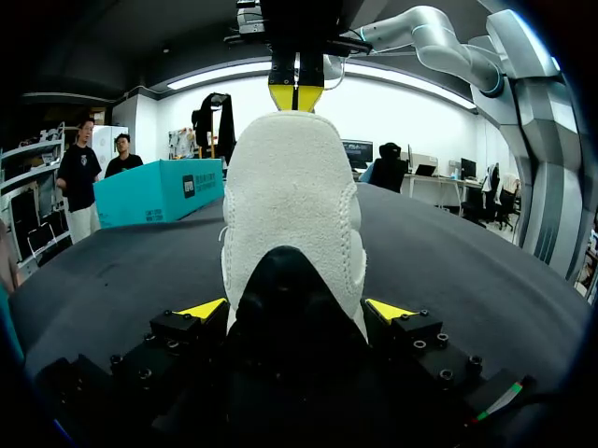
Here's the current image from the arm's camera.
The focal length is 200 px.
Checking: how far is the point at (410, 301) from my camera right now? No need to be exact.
In this image, the depth of the point at (410, 301) is roughly 13cm.

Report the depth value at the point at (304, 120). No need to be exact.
The depth of the point at (304, 120) is 8cm.

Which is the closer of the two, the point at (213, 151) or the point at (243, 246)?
Between the point at (213, 151) and the point at (243, 246), the one that comes first in depth is the point at (243, 246).

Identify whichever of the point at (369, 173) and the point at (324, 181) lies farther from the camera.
Out of the point at (369, 173) and the point at (324, 181), the one further from the camera is the point at (369, 173).

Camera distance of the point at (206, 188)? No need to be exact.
The camera's distance to the point at (206, 188) comes out to 54cm.

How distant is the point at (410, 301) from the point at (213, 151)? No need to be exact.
The distance of the point at (213, 151) from the point at (410, 301) is about 274cm.

